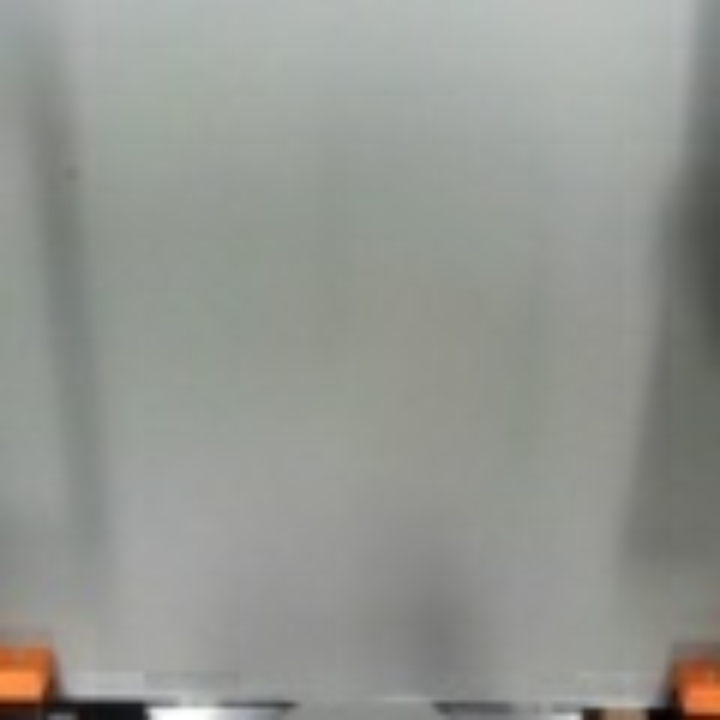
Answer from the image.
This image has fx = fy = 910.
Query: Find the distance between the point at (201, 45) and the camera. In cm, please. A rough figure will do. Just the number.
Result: 29
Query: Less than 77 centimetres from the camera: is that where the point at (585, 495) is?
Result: Yes
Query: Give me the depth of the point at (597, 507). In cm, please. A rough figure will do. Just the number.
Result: 36
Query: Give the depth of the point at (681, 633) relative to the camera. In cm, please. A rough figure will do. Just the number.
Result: 38
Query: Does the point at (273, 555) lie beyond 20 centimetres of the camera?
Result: Yes
